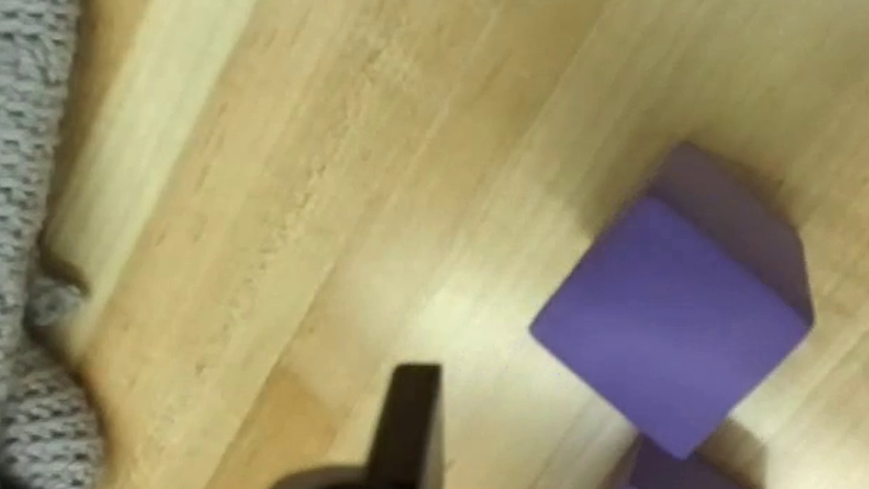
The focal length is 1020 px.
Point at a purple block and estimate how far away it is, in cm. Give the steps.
Position in the image: (671, 320)
Opposite edges: (605, 232), (767, 373)
Span in the image = sqrt((767 - 605)^2 + (373 - 232)^2) = 215 px
Actual span: about 3.8 cm
Distance from the camera = focal length * actual span / span in the image = 1020 * 3.8 / 215 = 18.0 cm
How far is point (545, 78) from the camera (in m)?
0.26
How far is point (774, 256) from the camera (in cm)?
20.3
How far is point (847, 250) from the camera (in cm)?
24.9
